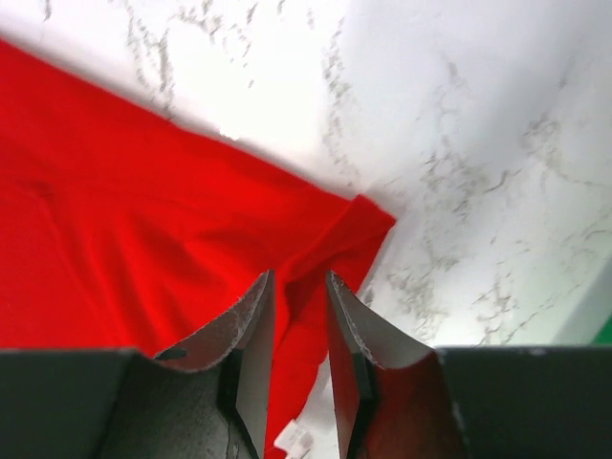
- depth at the small white fabric care label located at (294, 440) (millimeters): 265
- the red cloth located at (139, 224) horizontal side vs hand: left
- the red cloth located at (139, 224) offset from the jaw tips along pointing direction (millimeters): 73
- sideways alignment to the small white fabric care label located at (294, 440) (millimeters): left: 6
